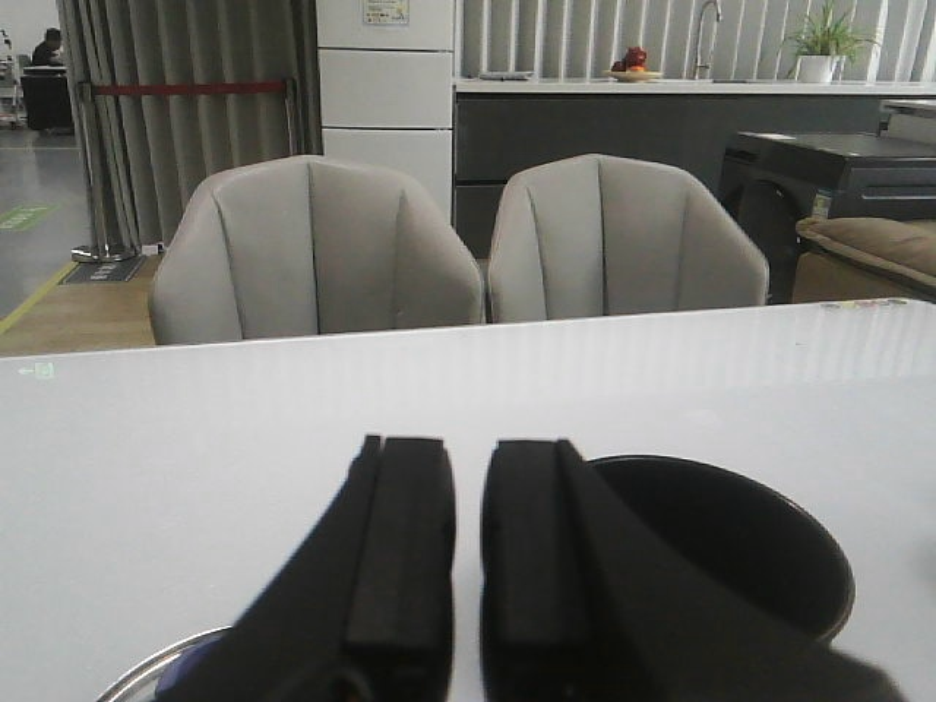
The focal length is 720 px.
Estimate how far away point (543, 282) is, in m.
1.20
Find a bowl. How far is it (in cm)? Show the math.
Position in the image: (742, 533)
Edge pixels: (628, 456), (852, 605)
Span in the image = sqrt((852 - 628)^2 + (605 - 456)^2) = 269 px
Physical span ≈ 14.7 cm
Distance = focal length * physical span / span in the image = 720 * 14.7 / 269 = 39.3 cm
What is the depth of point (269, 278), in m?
1.10
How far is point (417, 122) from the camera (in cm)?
310.6
